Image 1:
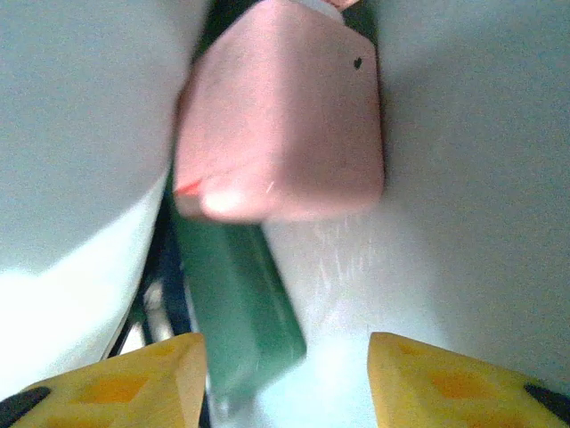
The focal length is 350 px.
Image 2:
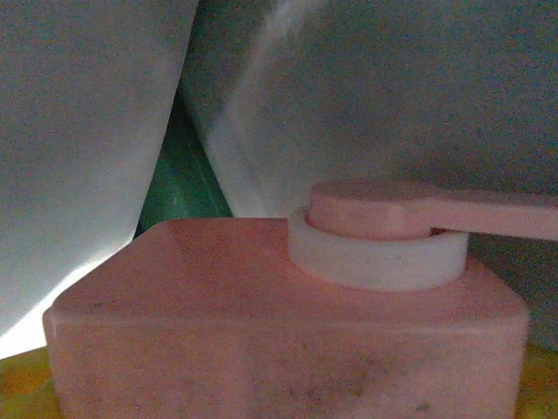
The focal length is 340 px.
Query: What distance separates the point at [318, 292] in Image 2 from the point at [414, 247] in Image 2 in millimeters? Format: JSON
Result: {"result_mm": 18}
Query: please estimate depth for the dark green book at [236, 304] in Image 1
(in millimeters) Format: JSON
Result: {"result_mm": 174}
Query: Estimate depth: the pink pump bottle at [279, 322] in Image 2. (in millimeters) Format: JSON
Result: {"result_mm": 52}
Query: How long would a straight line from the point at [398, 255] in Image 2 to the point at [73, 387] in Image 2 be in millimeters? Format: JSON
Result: {"result_mm": 59}
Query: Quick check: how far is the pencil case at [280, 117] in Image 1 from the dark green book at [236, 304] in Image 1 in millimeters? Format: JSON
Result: {"result_mm": 106}
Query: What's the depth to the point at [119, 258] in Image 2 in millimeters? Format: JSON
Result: {"result_mm": 74}
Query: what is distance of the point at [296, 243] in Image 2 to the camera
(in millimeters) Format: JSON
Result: {"result_mm": 65}
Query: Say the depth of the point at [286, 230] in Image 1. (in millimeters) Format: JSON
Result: {"result_mm": 176}
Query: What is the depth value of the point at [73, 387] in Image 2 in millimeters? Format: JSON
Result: {"result_mm": 57}
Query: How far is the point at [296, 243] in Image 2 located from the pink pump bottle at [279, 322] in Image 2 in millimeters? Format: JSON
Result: {"result_mm": 17}
